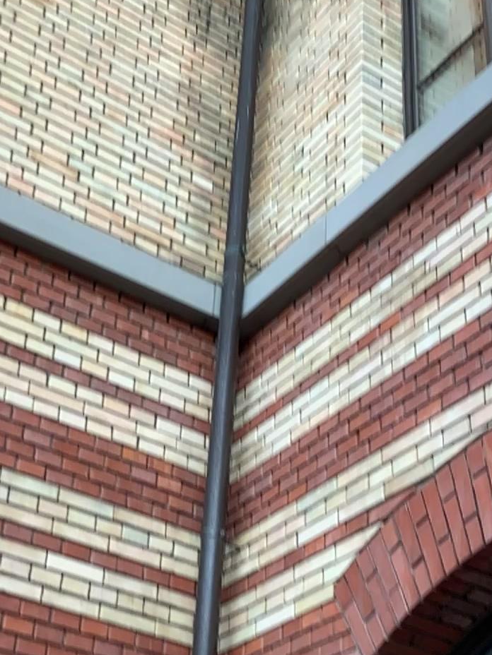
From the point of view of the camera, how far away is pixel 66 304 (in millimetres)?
4839

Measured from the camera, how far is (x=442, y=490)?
3670mm

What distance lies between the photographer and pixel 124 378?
4838mm

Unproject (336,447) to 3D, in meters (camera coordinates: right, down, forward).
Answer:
(0.35, 0.46, 4.28)

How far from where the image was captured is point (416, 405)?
3961 mm

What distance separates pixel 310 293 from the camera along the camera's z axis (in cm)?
495

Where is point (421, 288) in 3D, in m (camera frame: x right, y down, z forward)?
(0.65, -0.14, 4.22)

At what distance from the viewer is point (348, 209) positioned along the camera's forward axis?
488cm

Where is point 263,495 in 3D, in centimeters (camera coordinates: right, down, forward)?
(7, 69, 464)

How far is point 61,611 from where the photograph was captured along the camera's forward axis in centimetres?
416

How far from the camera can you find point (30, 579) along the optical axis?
4145 mm

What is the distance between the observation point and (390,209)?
4.67 meters
